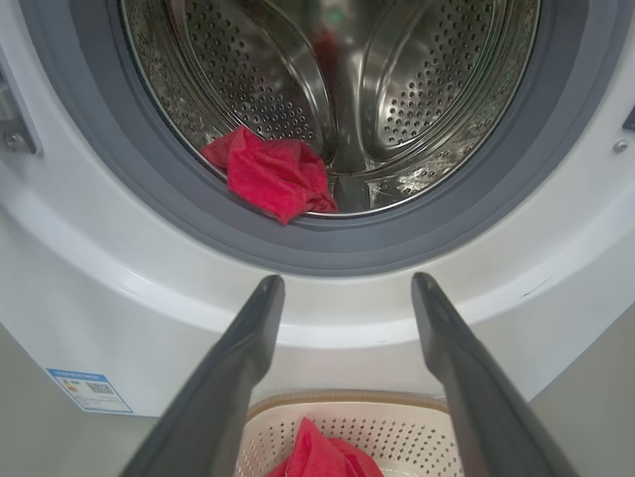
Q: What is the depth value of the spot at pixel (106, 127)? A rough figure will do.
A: The depth is 203 mm.
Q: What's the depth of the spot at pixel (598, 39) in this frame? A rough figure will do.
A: It's about 151 mm away.
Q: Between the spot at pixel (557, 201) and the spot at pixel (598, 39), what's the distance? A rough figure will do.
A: Around 105 mm.
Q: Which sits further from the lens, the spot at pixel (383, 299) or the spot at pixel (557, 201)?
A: I'd go with the spot at pixel (383, 299).
